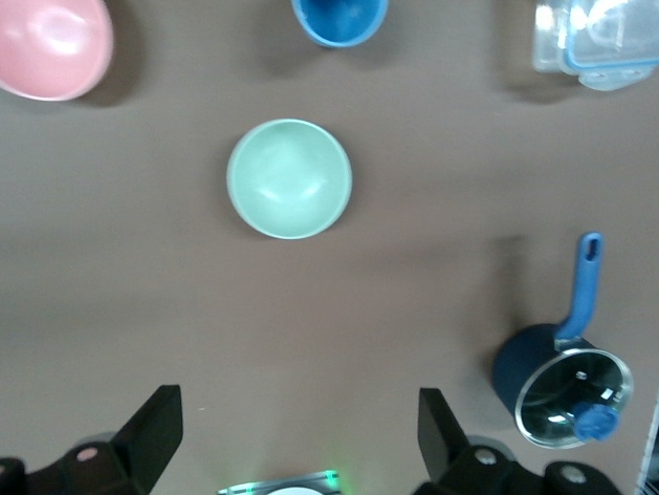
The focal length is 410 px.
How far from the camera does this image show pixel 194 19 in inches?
17.46

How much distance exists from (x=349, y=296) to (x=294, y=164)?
0.199 metres

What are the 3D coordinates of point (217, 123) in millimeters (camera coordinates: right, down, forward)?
(-133, -148, 482)

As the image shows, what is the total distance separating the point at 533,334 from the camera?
1.974 ft

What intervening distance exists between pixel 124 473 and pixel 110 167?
460mm

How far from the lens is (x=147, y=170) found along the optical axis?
488 mm

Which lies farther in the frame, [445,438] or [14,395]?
[14,395]

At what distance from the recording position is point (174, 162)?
48.9cm

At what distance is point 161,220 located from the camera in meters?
0.509

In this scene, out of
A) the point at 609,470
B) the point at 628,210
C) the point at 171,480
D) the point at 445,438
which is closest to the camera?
the point at 445,438

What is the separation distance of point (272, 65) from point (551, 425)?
641 mm

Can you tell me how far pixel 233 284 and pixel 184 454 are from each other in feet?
0.980

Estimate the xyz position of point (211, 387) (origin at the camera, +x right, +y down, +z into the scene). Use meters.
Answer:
(-0.174, 0.205, 0.593)

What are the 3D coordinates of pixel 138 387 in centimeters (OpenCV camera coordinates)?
(-27.4, 20.1, 57.9)

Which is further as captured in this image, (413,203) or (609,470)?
(609,470)

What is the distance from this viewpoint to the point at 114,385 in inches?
22.56

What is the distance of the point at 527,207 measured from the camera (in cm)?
56.0

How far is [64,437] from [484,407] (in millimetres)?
651

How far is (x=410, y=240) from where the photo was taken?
557mm

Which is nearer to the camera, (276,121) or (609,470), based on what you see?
(276,121)

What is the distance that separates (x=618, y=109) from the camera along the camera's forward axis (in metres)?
0.532

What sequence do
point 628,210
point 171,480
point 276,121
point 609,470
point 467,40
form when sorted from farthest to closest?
point 609,470, point 171,480, point 628,210, point 467,40, point 276,121

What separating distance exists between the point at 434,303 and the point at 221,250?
31.0cm
